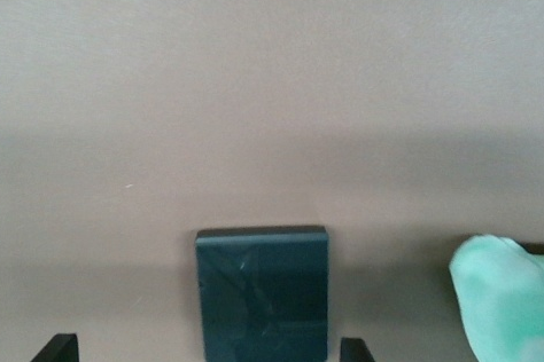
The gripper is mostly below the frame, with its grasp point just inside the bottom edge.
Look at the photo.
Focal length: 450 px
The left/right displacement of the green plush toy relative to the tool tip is 13.7 cm right.
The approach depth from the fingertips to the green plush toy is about 2.6 cm.
